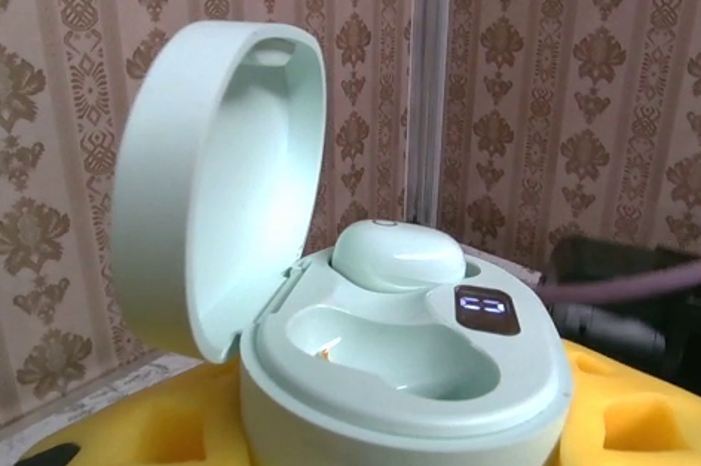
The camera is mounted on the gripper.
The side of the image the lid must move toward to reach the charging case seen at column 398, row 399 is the right.
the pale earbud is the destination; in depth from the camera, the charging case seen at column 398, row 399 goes farther
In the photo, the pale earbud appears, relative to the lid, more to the right.
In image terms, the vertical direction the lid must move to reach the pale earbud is down.
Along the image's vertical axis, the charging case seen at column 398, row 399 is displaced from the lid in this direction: down.
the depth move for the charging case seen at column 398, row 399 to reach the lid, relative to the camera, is farther
